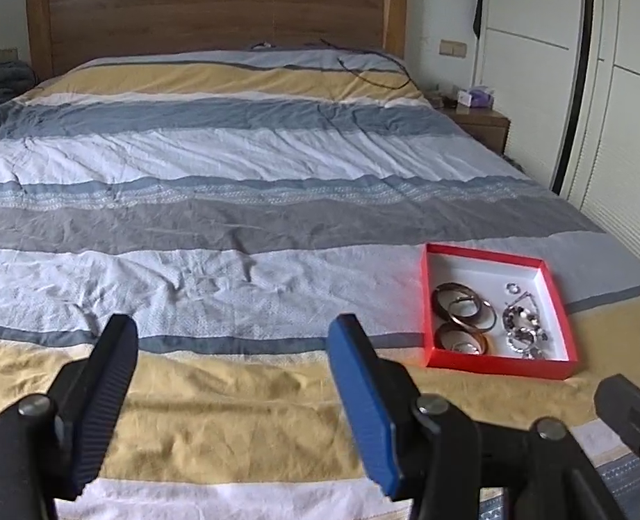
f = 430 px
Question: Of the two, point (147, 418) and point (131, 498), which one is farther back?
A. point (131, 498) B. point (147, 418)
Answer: B. point (147, 418)

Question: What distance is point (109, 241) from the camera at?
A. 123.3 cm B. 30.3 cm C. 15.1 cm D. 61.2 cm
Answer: D. 61.2 cm

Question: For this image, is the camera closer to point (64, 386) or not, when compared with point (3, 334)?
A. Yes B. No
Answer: A. Yes

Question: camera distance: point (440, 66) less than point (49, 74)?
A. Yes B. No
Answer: B. No

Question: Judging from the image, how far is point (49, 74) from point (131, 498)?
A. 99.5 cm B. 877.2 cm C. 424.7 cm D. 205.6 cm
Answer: D. 205.6 cm

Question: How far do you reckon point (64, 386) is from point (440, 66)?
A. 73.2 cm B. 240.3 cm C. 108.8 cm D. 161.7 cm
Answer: B. 240.3 cm

